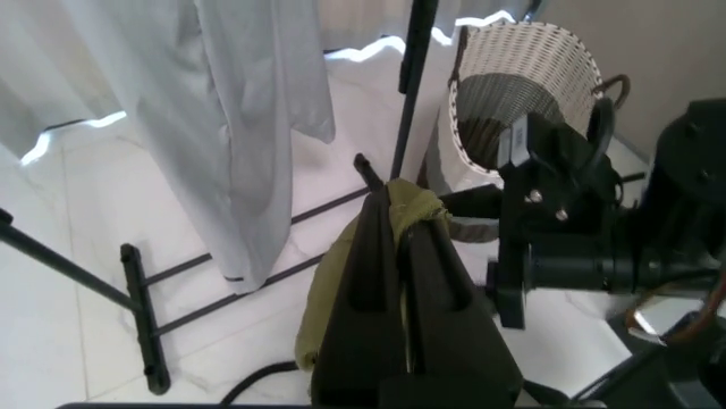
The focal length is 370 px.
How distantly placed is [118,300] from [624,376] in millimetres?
911

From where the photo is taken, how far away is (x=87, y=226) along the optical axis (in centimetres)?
101.6

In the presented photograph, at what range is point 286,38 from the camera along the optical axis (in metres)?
0.61

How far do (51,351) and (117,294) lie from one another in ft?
0.86

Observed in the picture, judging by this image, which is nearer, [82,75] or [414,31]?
[414,31]

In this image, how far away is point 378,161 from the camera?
1.19 m

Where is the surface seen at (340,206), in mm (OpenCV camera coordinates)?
(-58, -1, 1094)

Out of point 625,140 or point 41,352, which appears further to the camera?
point 625,140

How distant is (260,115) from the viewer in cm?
54.9

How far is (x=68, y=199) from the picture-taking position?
1.05m

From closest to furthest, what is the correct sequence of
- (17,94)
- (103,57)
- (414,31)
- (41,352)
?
(103,57)
(414,31)
(41,352)
(17,94)

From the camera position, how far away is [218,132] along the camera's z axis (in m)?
0.40

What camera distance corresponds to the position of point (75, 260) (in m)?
0.97

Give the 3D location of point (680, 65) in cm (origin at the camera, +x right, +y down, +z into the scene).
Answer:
(95.2, -42.1, 107.6)

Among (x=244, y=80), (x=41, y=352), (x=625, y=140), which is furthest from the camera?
(x=625, y=140)

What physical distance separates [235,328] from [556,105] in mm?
984

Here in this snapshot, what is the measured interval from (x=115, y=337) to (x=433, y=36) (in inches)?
58.71

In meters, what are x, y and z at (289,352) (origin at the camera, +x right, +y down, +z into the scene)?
(-0.169, 0.350, 0.875)

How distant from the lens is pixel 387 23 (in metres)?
1.41

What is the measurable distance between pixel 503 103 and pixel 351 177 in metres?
0.49

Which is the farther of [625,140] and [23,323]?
[625,140]

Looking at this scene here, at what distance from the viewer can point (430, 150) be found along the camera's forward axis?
3.044 feet

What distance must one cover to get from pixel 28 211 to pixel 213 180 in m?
0.96
